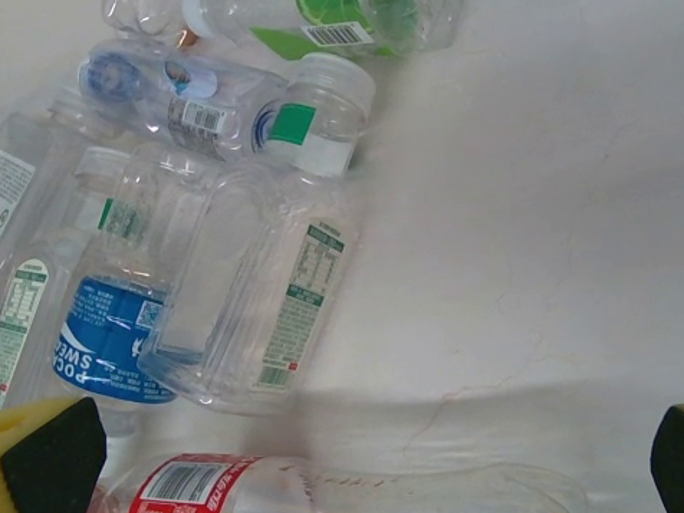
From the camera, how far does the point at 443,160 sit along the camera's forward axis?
0.26 meters

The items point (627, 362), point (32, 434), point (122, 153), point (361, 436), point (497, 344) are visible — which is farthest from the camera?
point (122, 153)

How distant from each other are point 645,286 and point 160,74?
27.2 cm

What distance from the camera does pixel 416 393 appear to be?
23.8 cm

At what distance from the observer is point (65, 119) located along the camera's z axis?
0.36m

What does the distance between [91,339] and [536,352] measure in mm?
192

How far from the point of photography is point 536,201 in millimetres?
231

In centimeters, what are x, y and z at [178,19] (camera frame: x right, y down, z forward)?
(-10.2, -14.8, 35.0)

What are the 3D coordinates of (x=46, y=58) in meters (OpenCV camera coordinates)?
(-0.257, -0.173, 0.493)

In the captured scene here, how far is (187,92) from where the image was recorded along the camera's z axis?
0.29 meters

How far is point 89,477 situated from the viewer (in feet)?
0.32

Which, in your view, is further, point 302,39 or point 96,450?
point 302,39

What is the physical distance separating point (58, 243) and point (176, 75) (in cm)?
11.2

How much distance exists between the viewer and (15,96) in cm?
50.2

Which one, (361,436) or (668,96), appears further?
(361,436)

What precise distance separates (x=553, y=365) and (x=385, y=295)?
0.08 m

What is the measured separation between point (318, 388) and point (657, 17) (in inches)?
8.59

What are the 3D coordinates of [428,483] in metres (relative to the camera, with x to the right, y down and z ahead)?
(0.035, 0.089, 0.225)

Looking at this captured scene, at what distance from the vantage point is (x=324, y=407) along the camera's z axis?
0.26 meters

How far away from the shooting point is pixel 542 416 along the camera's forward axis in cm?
20.9

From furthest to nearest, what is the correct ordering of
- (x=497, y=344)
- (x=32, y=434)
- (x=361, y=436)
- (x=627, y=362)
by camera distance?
(x=361, y=436) > (x=497, y=344) > (x=627, y=362) > (x=32, y=434)

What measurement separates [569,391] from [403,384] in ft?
0.22

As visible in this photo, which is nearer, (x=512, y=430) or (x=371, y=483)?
(x=512, y=430)
